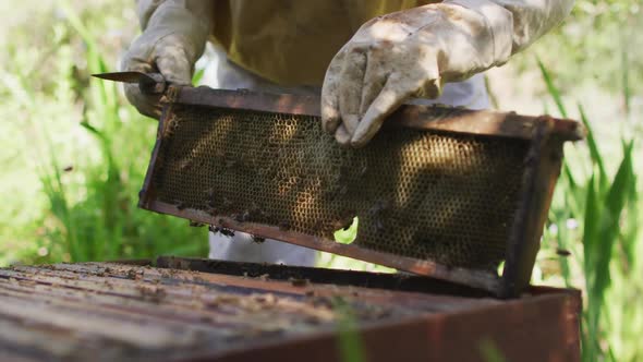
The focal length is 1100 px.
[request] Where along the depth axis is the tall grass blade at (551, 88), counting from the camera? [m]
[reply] It's 1.679 meters away.
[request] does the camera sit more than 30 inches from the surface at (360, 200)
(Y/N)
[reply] Y
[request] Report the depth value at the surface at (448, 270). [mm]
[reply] It's 1347 millimeters away.
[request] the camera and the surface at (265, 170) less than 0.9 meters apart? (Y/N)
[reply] N
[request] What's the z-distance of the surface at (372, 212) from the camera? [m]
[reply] It's about 1.438 meters away.
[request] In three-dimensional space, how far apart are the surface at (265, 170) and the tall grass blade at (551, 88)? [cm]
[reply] 46.0 centimeters or so.
